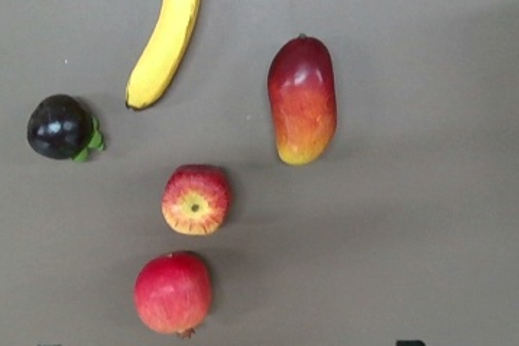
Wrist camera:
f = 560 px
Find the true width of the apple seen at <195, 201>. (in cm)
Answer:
6.5 cm
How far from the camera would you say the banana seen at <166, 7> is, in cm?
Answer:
50.9 cm
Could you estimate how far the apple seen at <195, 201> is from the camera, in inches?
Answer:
20.5 in
